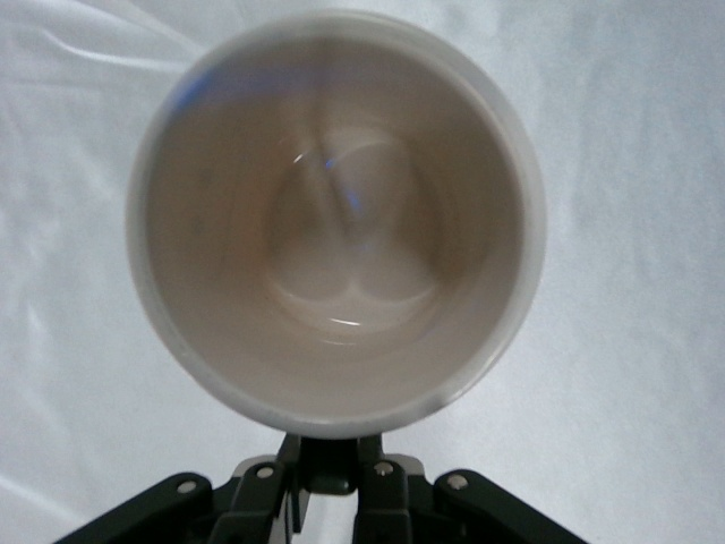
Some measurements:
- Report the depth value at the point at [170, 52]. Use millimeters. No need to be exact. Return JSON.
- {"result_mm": 260}
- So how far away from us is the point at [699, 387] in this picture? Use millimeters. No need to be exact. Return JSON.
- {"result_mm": 274}
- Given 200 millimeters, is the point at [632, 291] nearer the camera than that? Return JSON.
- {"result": false}
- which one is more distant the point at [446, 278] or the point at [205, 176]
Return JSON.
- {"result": "point at [446, 278]"}
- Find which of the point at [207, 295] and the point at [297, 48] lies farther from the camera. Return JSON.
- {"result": "point at [207, 295]"}
